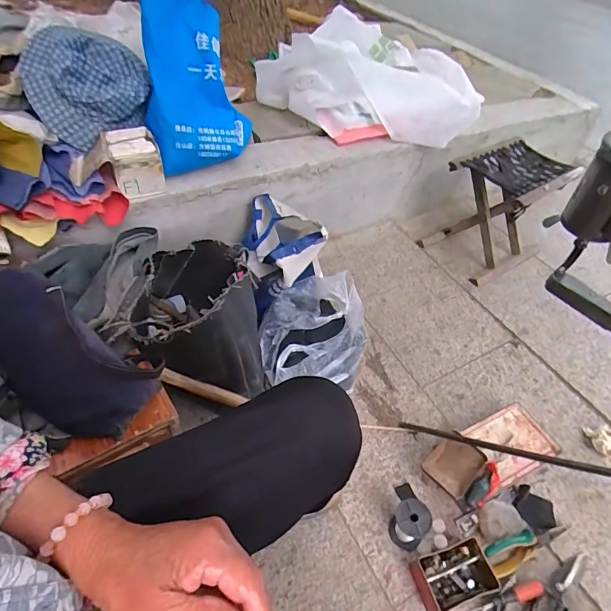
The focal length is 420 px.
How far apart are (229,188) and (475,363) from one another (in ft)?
2.454

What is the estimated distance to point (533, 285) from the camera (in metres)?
1.196

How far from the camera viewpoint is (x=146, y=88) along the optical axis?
1093mm

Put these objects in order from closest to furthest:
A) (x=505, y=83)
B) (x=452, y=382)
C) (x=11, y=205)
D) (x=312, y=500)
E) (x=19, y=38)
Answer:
(x=312, y=500) → (x=11, y=205) → (x=452, y=382) → (x=19, y=38) → (x=505, y=83)

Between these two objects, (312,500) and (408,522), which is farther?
(408,522)

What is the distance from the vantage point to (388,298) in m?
1.158

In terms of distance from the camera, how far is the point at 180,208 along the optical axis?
106.9cm

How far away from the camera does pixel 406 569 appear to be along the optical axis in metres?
0.723

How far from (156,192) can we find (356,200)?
1.892 feet

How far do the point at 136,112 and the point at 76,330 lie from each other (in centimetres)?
73.3

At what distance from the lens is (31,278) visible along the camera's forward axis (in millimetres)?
668

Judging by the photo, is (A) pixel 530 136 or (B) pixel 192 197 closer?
(B) pixel 192 197

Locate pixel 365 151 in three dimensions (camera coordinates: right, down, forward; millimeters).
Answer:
(165, -424, 1166)

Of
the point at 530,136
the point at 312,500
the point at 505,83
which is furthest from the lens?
the point at 505,83

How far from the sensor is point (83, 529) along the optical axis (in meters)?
0.279

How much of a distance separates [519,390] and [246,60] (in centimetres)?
190.8

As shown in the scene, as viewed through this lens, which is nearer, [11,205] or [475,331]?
[11,205]

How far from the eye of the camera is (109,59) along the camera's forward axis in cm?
117.0

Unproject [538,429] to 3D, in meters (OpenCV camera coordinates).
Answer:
(0.474, 0.251, 0.863)

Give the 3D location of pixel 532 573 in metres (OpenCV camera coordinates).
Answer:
(0.390, 0.461, 0.730)

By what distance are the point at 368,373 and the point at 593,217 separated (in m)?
0.638

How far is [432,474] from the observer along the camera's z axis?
787mm

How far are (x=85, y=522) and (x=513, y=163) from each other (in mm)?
1217
